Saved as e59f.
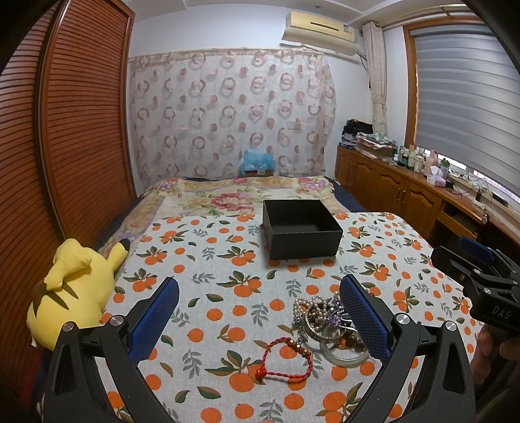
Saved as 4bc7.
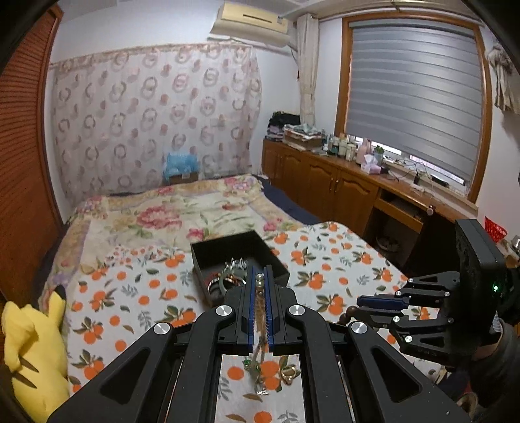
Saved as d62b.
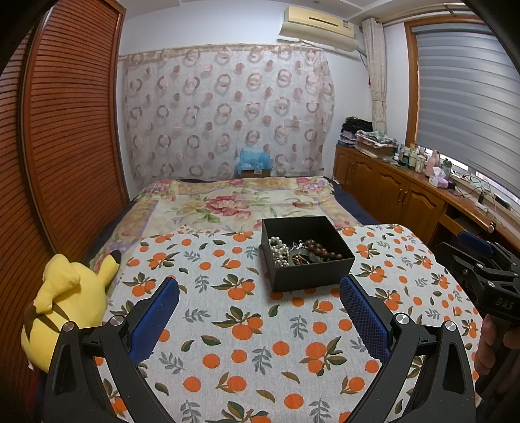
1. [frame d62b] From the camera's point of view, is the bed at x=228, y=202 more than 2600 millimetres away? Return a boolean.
False
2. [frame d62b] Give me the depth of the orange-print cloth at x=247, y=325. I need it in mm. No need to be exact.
242 millimetres or so.
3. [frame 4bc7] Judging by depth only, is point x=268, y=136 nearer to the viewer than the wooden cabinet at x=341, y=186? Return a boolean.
False
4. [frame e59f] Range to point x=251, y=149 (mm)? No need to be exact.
The depth is 2122 millimetres.
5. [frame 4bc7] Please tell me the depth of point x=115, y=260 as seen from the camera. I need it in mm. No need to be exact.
The camera is 651 millimetres from point x=115, y=260.
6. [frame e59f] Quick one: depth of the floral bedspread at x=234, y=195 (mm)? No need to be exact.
The camera is 1327 millimetres from the floral bedspread at x=234, y=195.
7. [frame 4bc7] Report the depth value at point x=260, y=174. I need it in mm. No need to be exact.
Estimated at 2460 millimetres.
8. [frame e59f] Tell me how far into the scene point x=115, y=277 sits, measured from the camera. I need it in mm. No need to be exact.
It's about 544 millimetres away.
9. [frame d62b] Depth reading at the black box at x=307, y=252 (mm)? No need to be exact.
Somewhere near 351 millimetres.
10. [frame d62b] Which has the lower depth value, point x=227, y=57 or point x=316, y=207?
It looks like point x=316, y=207 is nearer.
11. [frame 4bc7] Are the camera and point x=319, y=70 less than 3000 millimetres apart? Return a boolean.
True
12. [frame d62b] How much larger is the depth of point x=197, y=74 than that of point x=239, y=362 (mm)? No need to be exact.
Close to 1349 millimetres.
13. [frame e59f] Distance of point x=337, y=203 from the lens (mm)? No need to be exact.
I'd estimate 1262 millimetres.
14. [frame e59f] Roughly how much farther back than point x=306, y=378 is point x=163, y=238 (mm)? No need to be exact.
Just about 220 millimetres.
